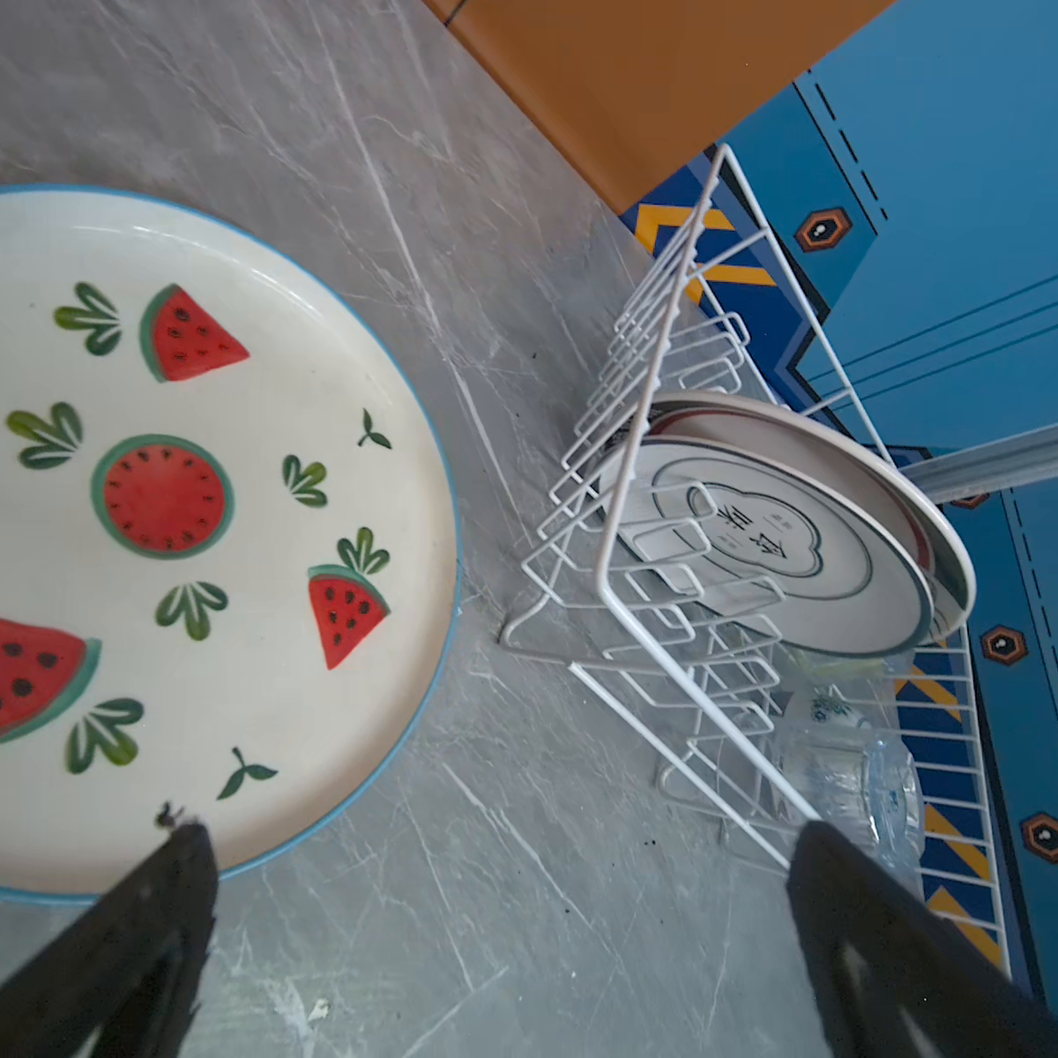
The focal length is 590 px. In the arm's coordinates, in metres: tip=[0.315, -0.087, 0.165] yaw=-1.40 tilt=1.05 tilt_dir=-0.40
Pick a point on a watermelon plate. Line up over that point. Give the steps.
Watermelon plate: pixel (67, 540)
Going straight down, the gripper lands at: (212, 810)
Offset right in the picture ≈ -0.052 m
Offset up in the picture ≈ 0.071 m
Picture right, in the arm's axes = (cos(yaw), sin(yaw)) = (cos(-1.40), sin(-1.40)) = (0.170, -0.985)
Picture up, in the arm's axes = (-sin(yaw), cos(yaw)) = (0.985, 0.170)
Move = offset right × picture right + offset up × picture up = -0.052 × (0.170, -0.985) + 0.071 × (0.985, 0.170) = (0.061, 0.063) m
New position = tip + move = (0.315, -0.087) + (0.061, 0.063) = (0.376, -0.024) m
Length of the move = √(0.061² + 0.063²) = 0.088 m
Lined up to begin with (within 0.02 m)? 0.088 ≥ 0.02, so no
